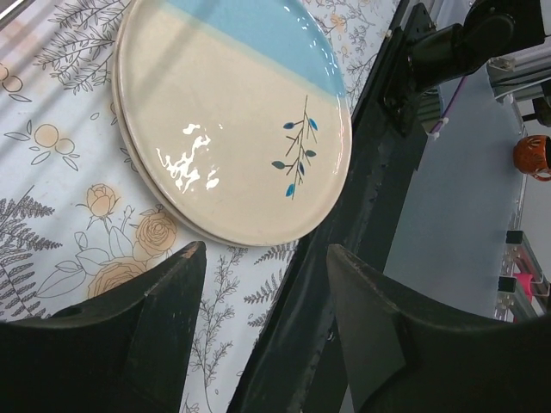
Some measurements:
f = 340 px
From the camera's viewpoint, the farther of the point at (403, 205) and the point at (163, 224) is the point at (403, 205).
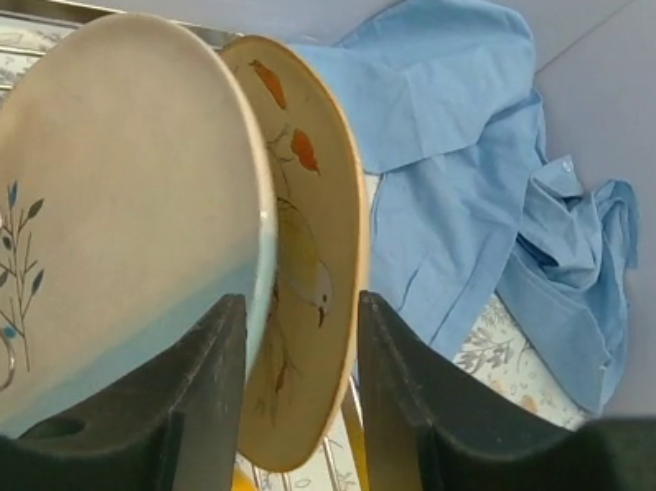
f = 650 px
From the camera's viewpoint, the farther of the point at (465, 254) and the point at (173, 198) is the point at (465, 254).
